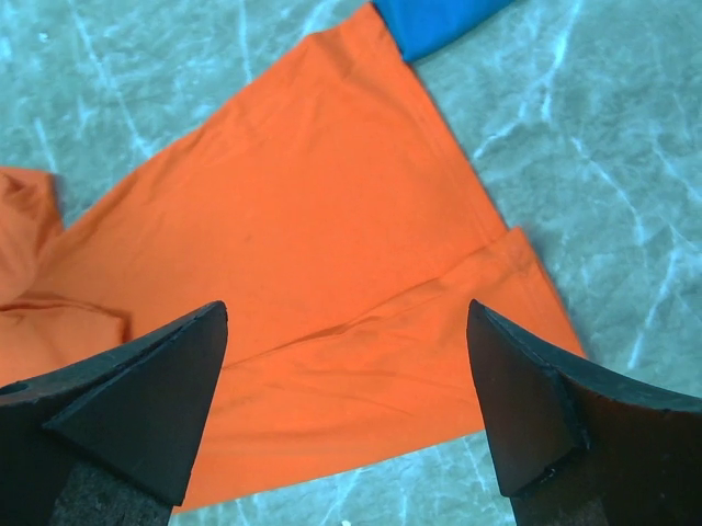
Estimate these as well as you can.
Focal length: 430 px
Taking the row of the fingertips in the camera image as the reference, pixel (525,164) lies above it.
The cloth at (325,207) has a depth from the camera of 35.1 centimetres.
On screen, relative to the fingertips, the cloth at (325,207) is higher.
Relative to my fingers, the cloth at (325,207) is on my left.
